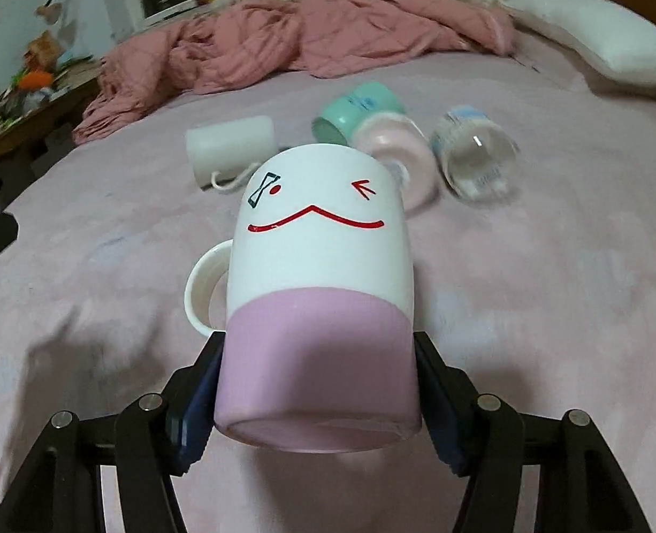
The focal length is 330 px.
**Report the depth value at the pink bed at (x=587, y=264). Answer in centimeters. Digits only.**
19.9

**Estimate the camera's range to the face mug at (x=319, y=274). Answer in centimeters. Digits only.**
9.3

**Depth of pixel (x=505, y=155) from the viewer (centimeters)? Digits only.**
25.7

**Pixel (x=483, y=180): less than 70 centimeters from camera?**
Yes.

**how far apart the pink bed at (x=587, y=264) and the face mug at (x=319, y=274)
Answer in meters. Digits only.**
0.233

